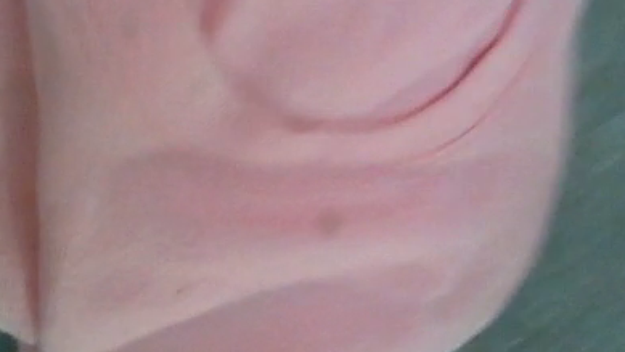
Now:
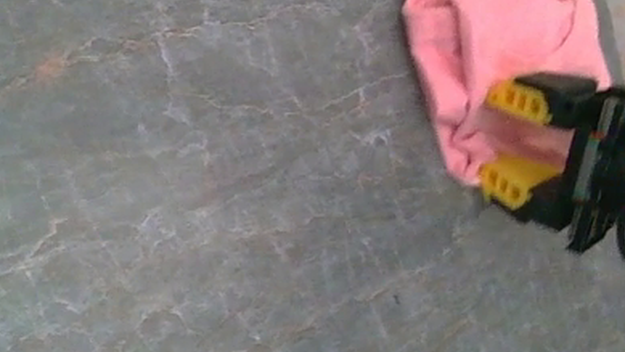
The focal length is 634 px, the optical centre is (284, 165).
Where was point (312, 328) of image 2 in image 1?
hidden
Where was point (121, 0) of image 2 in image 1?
out of view
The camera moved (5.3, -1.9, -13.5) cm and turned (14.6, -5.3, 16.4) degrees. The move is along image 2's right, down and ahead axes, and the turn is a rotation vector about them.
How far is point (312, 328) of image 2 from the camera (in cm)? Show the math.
Same point in image 1: hidden, so can't triangulate
Estimated depth ≈ 35.0 cm
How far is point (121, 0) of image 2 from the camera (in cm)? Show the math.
Same point in image 1: out of view, so can't triangulate
Estimated depth ≈ 32.4 cm
